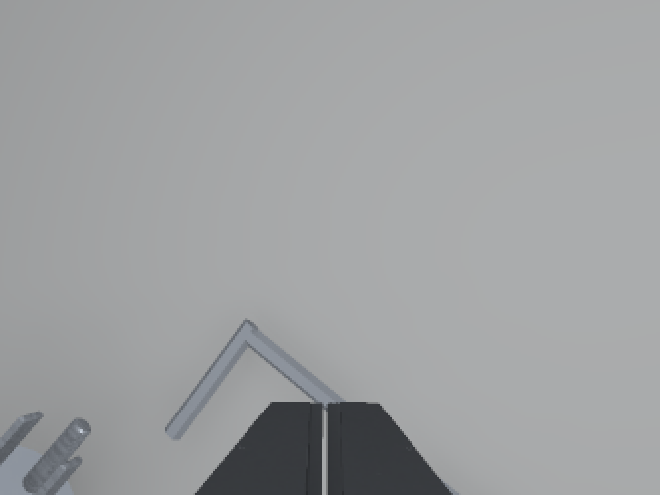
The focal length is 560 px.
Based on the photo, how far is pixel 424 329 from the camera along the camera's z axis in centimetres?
13.3

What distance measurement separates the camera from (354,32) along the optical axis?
140 mm

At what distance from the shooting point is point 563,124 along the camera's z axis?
0.131 metres

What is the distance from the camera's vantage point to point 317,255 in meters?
0.138

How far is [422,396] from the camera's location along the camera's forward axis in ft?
0.435

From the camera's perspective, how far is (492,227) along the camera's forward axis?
0.132m

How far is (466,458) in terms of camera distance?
0.131m

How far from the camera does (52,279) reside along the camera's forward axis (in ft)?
0.483

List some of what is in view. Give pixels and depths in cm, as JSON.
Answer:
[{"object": "hex key", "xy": [325, 392], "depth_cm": 13.2}]
